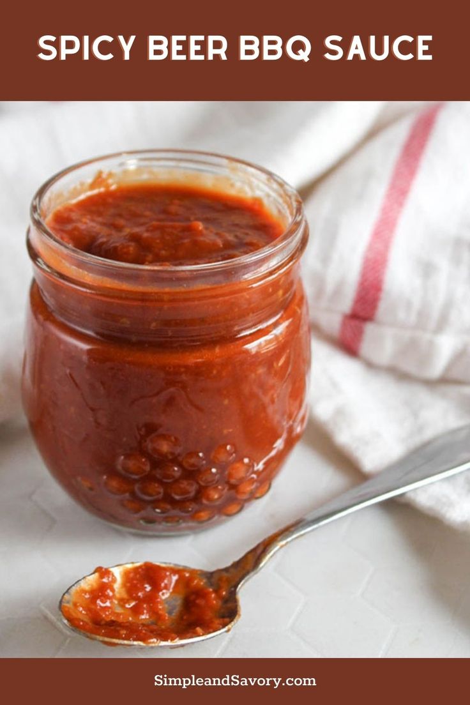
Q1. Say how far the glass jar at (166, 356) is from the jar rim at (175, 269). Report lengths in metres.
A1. Roughly 0.02 m in a straight line.

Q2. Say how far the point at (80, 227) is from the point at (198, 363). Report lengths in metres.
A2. Roughly 0.05 m in a straight line.

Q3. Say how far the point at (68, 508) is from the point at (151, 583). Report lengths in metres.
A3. Roughly 0.05 m in a straight line.

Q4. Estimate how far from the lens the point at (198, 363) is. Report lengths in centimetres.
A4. It's roughly 35 cm from the lens.

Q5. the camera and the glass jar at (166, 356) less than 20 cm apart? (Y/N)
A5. N.

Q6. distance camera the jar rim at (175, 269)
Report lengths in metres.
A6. Close to 0.34 m.

